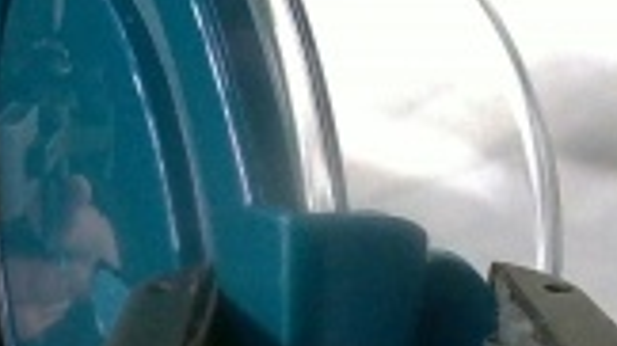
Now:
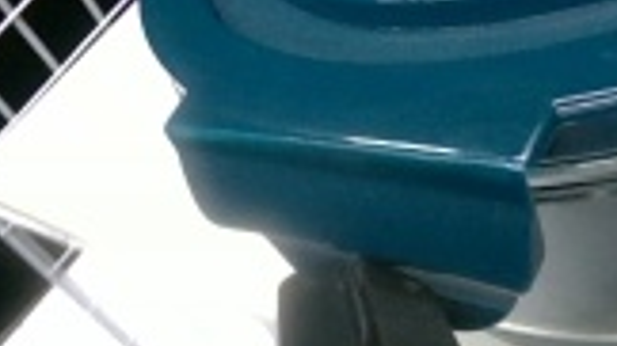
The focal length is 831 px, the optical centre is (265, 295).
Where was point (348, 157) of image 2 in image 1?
moved
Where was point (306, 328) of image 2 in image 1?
on the gripper
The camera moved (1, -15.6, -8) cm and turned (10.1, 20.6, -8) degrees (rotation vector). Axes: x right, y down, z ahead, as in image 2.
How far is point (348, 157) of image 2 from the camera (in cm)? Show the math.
In image 1: it moved, so can't triangulate
Depth ≈ 9.3 cm
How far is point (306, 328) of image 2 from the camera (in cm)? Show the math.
In image 1: it moves with the camera, so can't triangulate
Depth ≈ 9.1 cm
